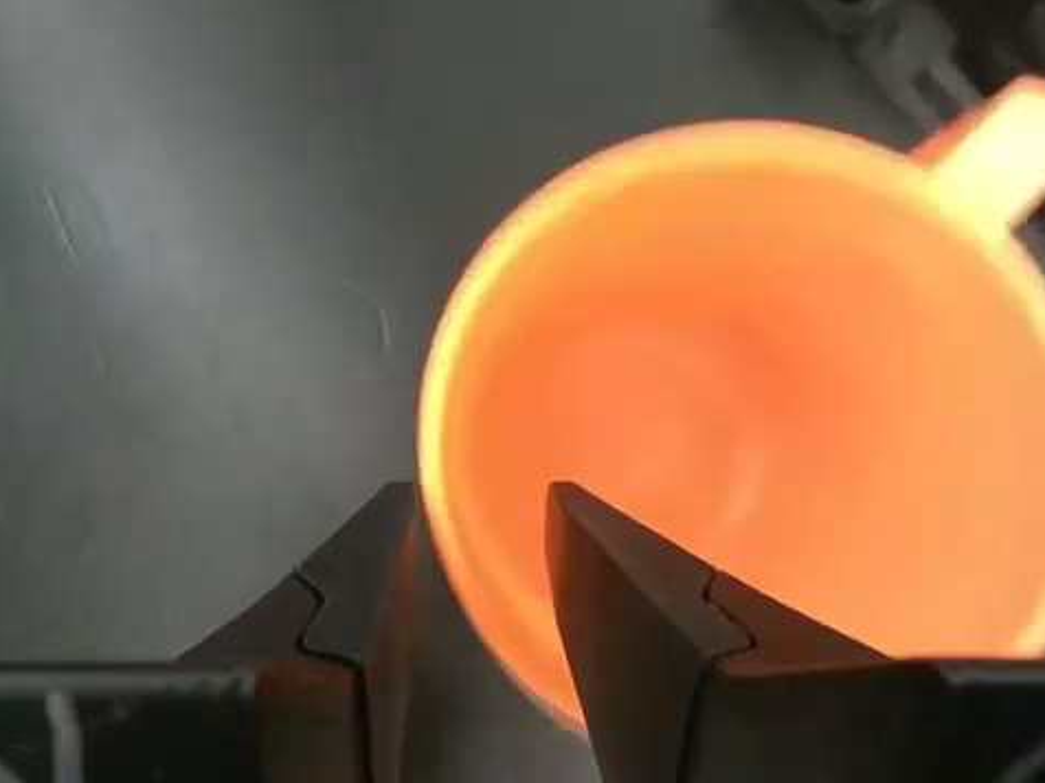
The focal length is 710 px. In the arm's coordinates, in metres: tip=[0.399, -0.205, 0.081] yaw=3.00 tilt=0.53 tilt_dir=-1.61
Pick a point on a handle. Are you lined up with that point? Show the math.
Handle: at (999, 156)
Going straight down, the gripper lands at: (477, 522)
Gap right in the picture ≈ 0.078 m
Gap up in the picture ≈ 0.054 m
Picture right, in the arm's axes = (cos(yaw), sin(yaw)) = (cos(3.00), sin(3.00)) = (-0.990, 0.141)
Picture up, in the arm's axes = (-sin(yaw), cos(yaw)) = (-0.141, -0.990)
Move = gap right * picture right + gap up * picture up = 0.078 * (-0.990, 0.141) + 0.054 * (-0.141, -0.990) = (-0.085, -0.042) m
Target = tip + move = (0.399, -0.205) + (-0.085, -0.042) = (0.314, -0.247) m
Distance to move = sqrt((-0.085)^2 + (-0.042)^2) = 0.095 m
Lined up (within 0.02 m)? 0.095 >= 0.02, so no
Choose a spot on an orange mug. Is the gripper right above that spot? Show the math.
Orange mug: at (756, 345)
Going straight down, the gripper lands at: (477, 522)
Gap right in the picture ≈ 0.061 m
Gap up in the picture ≈ 0.038 m
Picture right, in the arm's axes = (cos(yaw), sin(yaw)) = (cos(3.00), sin(3.00)) = (-0.990, 0.141)
Picture up, in the arm's axes = (-sin(yaw), cos(yaw)) = (-0.141, -0.990)
Move = gap right * picture right + gap up * picture up = 0.061 * (-0.990, 0.141) + 0.038 * (-0.141, -0.990) = (-0.066, -0.029) m
Target = tip + move = (0.399, -0.205) + (-0.066, -0.029) = (0.333, -0.234) m
Distance to move = sqrt((-0.066)^2 + (-0.029)^2) = 0.072 m
Lined up (within 0.02 m)? 0.072 >= 0.02, so no
